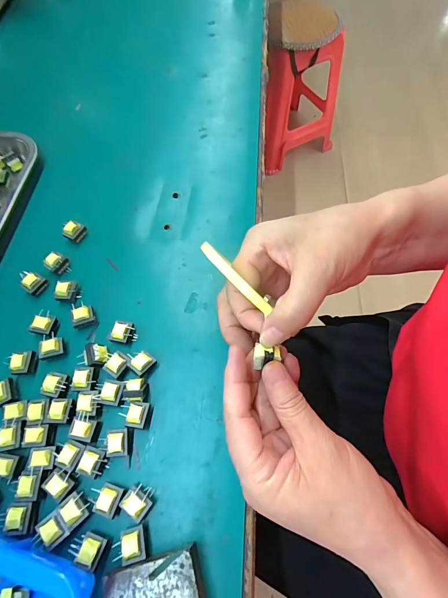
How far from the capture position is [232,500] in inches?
9.42

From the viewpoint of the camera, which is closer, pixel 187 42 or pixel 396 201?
pixel 396 201

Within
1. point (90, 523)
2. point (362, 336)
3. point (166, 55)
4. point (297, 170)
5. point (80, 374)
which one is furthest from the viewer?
point (297, 170)

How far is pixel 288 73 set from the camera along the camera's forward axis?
106.6cm

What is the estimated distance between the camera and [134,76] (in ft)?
1.503

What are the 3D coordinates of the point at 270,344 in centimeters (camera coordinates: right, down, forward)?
(2.9, 2.8, 20.4)

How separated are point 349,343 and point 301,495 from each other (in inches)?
8.90

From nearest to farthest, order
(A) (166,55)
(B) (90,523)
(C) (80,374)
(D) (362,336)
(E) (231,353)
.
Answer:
(E) (231,353) < (B) (90,523) < (C) (80,374) < (D) (362,336) < (A) (166,55)

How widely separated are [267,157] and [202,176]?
1.028 metres

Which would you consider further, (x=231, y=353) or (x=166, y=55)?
(x=166, y=55)

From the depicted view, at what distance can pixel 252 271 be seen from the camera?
0.725ft

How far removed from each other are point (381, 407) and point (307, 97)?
58.87 inches

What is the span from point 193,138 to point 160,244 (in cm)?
16.0

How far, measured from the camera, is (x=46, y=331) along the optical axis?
0.288 m

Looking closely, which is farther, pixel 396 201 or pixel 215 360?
pixel 215 360

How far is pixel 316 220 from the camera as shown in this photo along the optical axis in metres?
0.208

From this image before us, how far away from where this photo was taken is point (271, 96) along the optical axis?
112.1cm

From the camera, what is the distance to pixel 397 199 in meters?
0.221

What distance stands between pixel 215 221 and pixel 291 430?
226 millimetres

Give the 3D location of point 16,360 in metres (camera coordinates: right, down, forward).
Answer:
(-0.172, 0.051, 0.272)

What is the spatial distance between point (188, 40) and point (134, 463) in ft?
1.820

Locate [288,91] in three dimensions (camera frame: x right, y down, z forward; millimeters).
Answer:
(222, -712, 1131)

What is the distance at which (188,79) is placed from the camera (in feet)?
1.473
